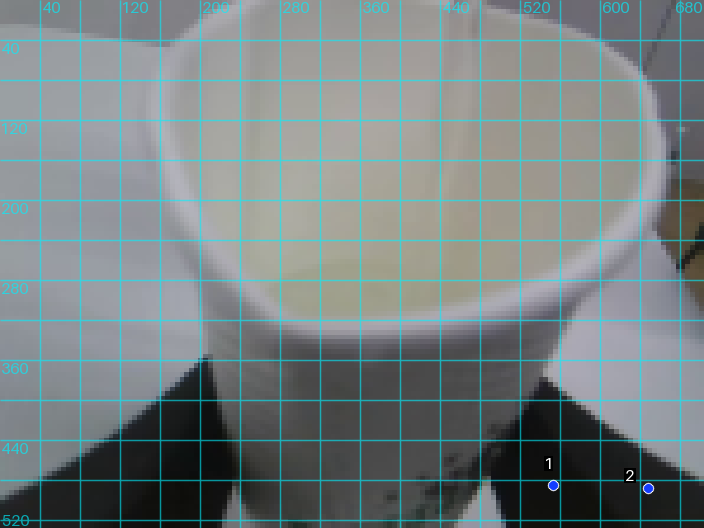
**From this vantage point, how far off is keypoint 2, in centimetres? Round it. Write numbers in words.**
seven centimetres

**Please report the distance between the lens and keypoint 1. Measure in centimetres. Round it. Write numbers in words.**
eight centimetres

